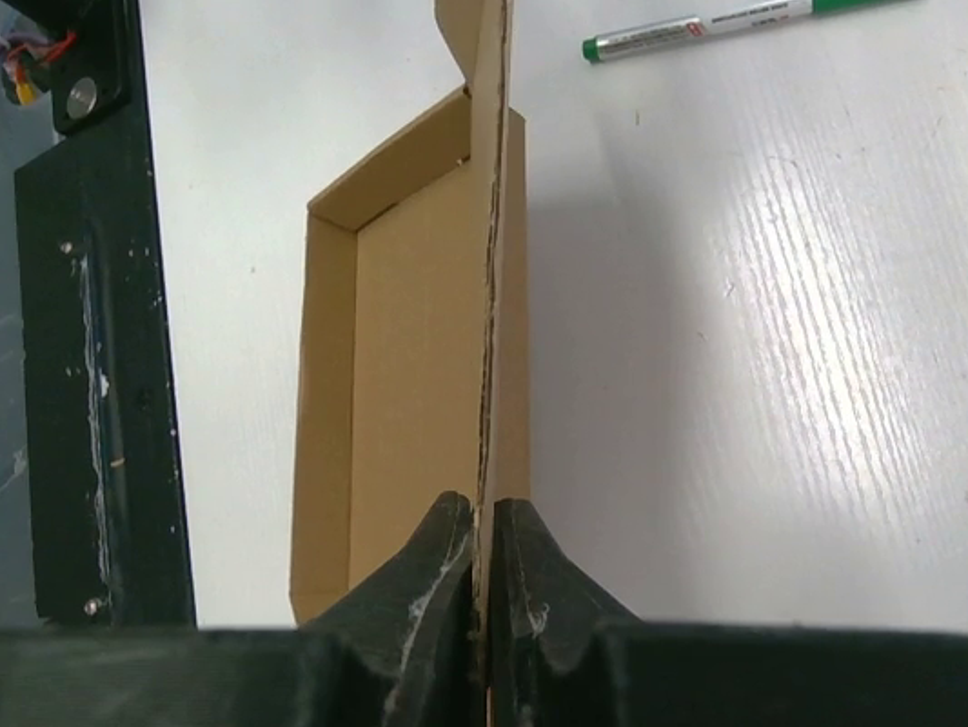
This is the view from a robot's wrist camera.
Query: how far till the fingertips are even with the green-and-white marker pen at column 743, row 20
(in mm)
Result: 247 millimeters
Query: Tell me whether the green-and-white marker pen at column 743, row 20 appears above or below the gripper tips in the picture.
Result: Above
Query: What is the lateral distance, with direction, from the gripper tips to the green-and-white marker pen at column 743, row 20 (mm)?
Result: Right 108 millimeters
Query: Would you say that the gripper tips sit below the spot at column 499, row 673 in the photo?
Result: No
